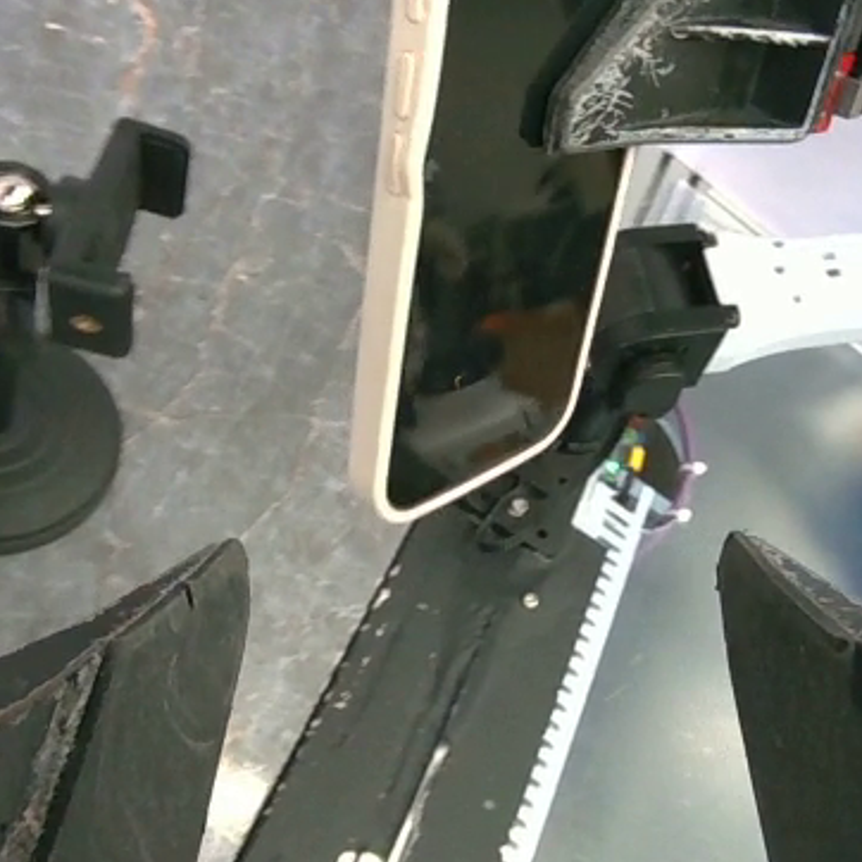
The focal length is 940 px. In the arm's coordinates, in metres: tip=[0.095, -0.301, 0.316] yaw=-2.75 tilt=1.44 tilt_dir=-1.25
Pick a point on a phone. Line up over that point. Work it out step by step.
Phone: pixel (494, 229)
Where the gripper would land: (139, 835)
Offset right in the image ≈ 0.003 m
Offset up in the image ≈ 0.076 m
Image right, in the arm's axes = (cos(yaw), sin(yaw)) = (cos(-2.75), sin(-2.75)) = (-0.924, -0.382)
Image up, in the arm's axes = (-sin(yaw), cos(yaw)) = (0.382, -0.924)
Move = offset right * image right + offset up * image up = 0.003 * (-0.924, -0.382) + 0.076 * (0.382, -0.924) = (0.026, -0.071) m
New position = tip + move = (0.095, -0.301) + (0.026, -0.071) = (0.121, -0.372) m
Distance to move = sqrt(0.026^2 + (-0.071)^2) = 0.076 m
Lined up to begin with (within 0.02 m)? 0.076 >= 0.02, so no
